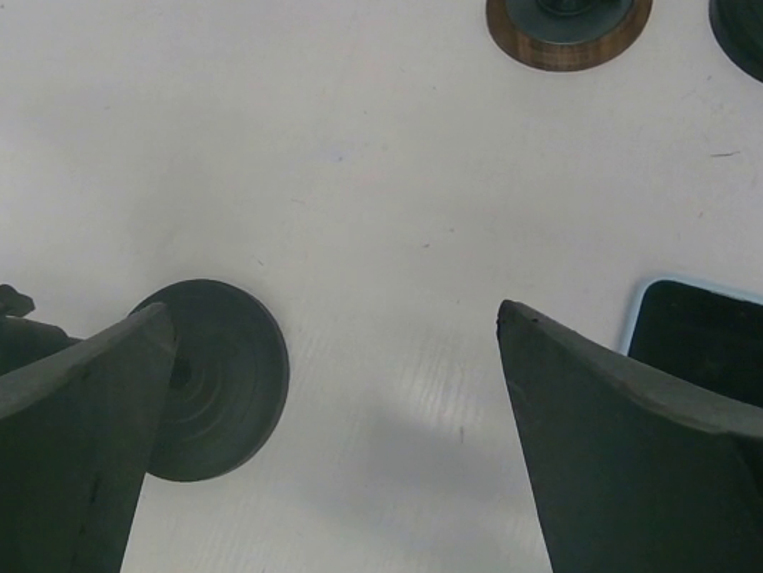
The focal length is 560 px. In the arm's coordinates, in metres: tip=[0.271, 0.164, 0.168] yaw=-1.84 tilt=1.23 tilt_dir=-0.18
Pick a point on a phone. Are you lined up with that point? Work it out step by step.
Phone: pixel (726, 336)
Where the gripper would land if lowered vertically: (416, 380)
Error right in the image ≈ 0.145 m
Error up in the image ≈ 0.014 m
Image right, in the arm's axes = (cos(yaw), sin(yaw)) = (cos(-1.84), sin(-1.84)) = (-0.266, -0.964)
Image up, in the arm's axes = (-sin(yaw), cos(yaw)) = (0.964, -0.266)
Move = error right * image right + error up * image up = 0.145 * (-0.266, -0.964) + 0.014 * (0.964, -0.266) = (-0.025, -0.144) m
Goal = tip + move = (0.271, 0.164) + (-0.025, -0.144) = (0.246, 0.020) m
Distance to move = sqrt((-0.025)^2 + (-0.144)^2) = 0.146 m
Lined up (within 0.02 m)? 0.146 >= 0.02, so no
